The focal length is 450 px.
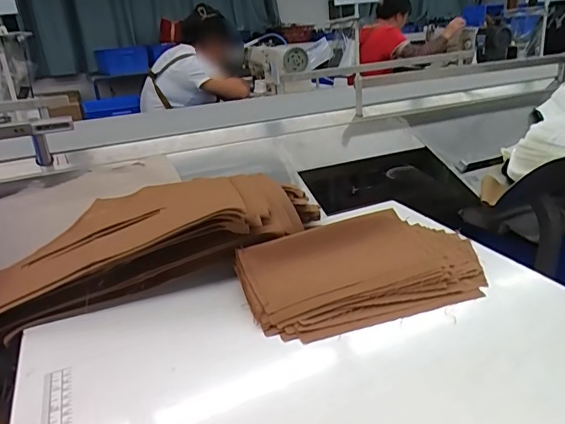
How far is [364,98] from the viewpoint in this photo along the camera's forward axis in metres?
1.115

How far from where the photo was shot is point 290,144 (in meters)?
0.991

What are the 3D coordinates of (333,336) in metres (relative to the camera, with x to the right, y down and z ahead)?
(0.049, 0.120, 0.437)

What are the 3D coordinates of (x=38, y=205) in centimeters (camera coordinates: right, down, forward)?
(-42.3, -1.1, 78.2)

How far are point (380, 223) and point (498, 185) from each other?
0.537 m

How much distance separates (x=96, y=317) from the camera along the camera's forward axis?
0.488 metres

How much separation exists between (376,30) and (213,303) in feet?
7.493

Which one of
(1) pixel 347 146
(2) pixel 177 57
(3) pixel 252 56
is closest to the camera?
(1) pixel 347 146

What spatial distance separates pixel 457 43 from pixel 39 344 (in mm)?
2361

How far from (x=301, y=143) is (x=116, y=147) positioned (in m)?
0.391

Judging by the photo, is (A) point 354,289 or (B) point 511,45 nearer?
(A) point 354,289

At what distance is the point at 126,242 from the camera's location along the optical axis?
51.9 centimetres

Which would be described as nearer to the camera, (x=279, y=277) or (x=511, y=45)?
(x=279, y=277)

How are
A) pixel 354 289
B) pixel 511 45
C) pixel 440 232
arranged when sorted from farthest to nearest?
pixel 511 45 → pixel 440 232 → pixel 354 289

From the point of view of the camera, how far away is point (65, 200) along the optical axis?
790 mm

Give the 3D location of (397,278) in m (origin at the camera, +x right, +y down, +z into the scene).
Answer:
(0.124, 0.071, 0.485)

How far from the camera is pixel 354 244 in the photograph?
523 mm

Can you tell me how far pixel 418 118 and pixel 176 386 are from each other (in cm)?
91.2

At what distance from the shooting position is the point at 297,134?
1.030m

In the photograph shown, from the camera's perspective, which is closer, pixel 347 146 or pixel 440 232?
pixel 440 232

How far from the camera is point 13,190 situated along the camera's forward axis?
0.804 metres

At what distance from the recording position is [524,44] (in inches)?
96.50

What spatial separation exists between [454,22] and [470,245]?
6.690 ft
